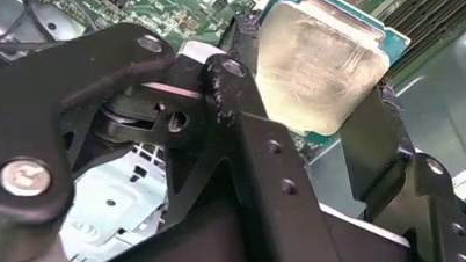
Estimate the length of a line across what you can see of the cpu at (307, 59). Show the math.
True size ≈ 4.2 cm
Edge pixels: (258, 31), (368, 94)
Size in the image = √((368 − 258)² + (94 − 31)²) = 127 px
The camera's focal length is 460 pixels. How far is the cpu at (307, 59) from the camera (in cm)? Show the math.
Depth = focal length × true size / size in the image = 460 × 4.2 / 127 = 15.2 cm
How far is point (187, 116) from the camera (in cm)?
10.7
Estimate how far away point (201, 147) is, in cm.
11.1
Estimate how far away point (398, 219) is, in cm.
10.5
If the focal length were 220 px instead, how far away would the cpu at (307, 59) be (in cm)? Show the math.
Depth = focal length × true size / size in the image = 220 × 4.2 / 127 = 7.3 cm
